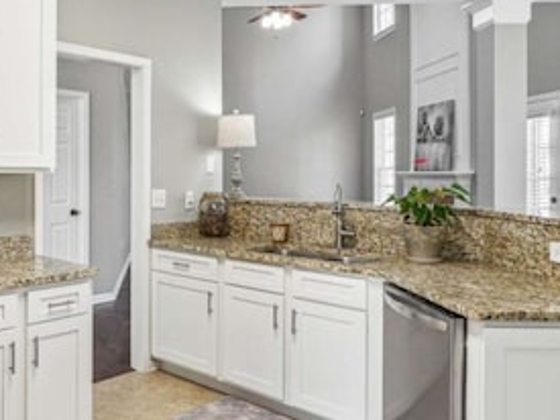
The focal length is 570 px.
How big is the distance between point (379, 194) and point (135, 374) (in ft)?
17.6

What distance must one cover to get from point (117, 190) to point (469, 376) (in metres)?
4.23

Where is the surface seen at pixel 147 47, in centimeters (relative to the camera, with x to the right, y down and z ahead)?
(-90, -109, 372)

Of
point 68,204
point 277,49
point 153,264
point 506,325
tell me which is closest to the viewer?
point 506,325

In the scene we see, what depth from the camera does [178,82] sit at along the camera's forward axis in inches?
157

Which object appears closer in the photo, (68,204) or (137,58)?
(137,58)

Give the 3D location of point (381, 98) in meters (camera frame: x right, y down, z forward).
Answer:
(1.24, -1.49, 8.15)

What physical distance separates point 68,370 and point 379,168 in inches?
252

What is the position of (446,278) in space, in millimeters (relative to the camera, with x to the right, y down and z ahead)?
(663, 282, 2730)

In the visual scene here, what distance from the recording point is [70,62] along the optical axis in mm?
4981

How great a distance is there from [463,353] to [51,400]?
1647 millimetres

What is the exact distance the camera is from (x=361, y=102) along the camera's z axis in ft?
28.5

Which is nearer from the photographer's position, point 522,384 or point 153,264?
point 522,384

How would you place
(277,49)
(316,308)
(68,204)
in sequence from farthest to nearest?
(277,49)
(68,204)
(316,308)

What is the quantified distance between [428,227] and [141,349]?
6.46ft

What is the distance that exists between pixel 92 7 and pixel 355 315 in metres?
2.31

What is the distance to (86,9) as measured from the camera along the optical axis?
3.26 m

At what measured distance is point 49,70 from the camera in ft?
8.58

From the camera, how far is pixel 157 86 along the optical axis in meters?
3.83

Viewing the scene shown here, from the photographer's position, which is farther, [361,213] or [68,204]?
[68,204]

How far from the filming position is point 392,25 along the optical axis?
7820 mm

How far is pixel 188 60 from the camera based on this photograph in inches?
160

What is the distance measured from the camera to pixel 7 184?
277 centimetres
